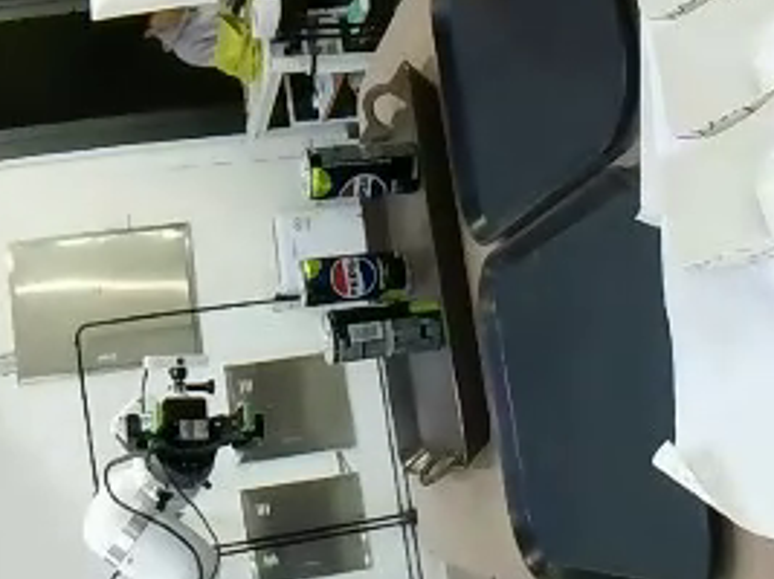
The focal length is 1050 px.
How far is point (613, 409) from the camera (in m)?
0.675
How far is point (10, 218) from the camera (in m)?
2.940
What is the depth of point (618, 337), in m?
0.653
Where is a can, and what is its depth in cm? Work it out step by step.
Location: (346, 169)
Endpoints: (305, 172), (415, 172)
Size in the image = 415 - 305 = 110 px
Actual size ≈ 10.7 cm
Depth = focal length × actual size / size in the image = 1050 × 10.7 / 110 = 102.1 cm
